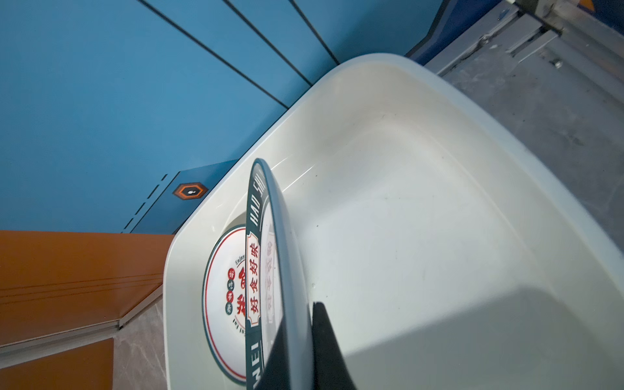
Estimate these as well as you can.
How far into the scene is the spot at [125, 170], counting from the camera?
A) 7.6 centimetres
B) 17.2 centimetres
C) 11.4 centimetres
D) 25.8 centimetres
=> D)
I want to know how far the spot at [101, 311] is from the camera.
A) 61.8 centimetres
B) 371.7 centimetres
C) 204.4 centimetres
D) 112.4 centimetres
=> A)
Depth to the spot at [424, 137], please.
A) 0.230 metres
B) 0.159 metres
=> A)
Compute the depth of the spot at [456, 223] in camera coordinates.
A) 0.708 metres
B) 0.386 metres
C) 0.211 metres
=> C)
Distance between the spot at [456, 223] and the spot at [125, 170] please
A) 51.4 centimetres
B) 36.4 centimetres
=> B)
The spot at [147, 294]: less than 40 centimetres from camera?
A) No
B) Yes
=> A)
